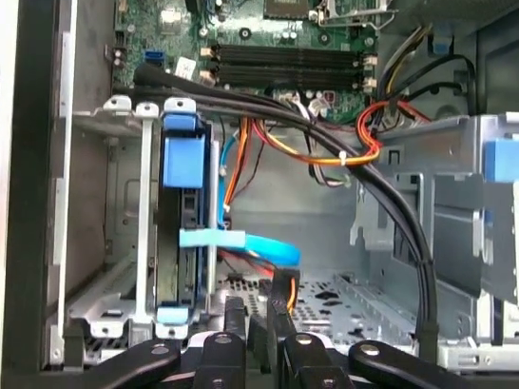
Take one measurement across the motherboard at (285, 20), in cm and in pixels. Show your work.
Actual size ≈ 24.6 cm
Edges: (116, 4), (377, 29)
Size in the image = √((377 - 116)² + (29 - 4)²) = 262 px
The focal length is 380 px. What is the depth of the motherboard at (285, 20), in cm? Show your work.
Depth = focal length · actual size / size in the image = 380 · 24.6 / 262 = 35.7 cm
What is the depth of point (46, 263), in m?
0.188
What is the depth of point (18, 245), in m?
0.185
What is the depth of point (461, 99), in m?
0.370
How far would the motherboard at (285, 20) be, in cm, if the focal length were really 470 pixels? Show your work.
Depth = focal length · actual size / size in the image = 470 · 24.6 / 262 = 44.1 cm
